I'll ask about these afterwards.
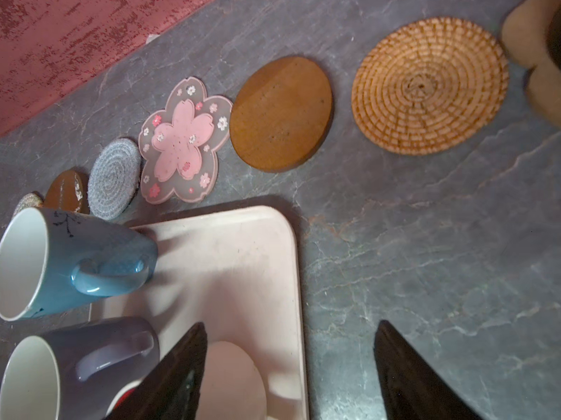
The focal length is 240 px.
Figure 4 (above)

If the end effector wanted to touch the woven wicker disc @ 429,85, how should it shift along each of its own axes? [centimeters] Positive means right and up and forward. 10.9, 8.1, 14.4
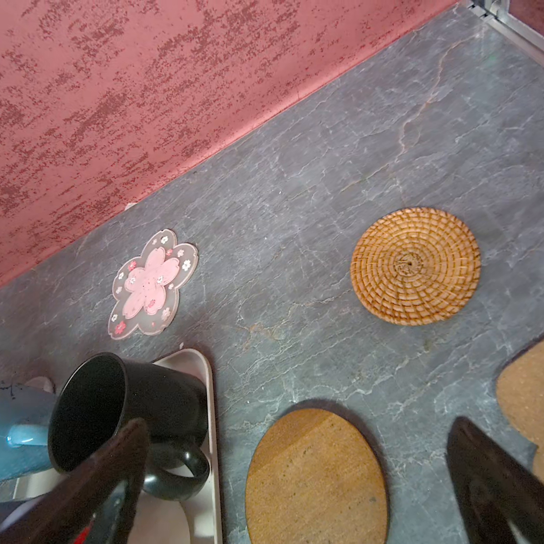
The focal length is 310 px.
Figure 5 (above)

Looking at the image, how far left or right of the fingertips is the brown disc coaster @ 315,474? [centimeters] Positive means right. 1.5
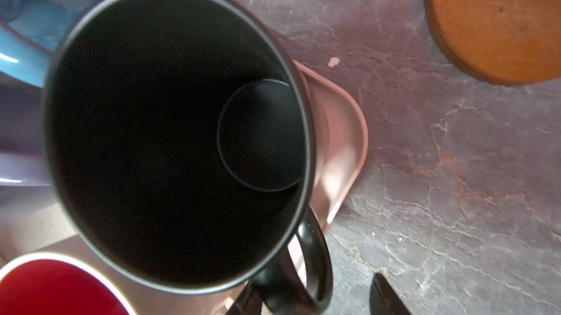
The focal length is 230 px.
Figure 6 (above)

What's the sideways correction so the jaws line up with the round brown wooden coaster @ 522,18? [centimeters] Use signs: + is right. 11.4
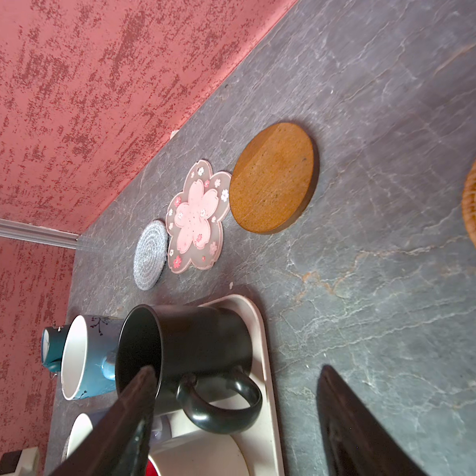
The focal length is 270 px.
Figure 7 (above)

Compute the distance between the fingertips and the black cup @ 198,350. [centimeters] 12.7
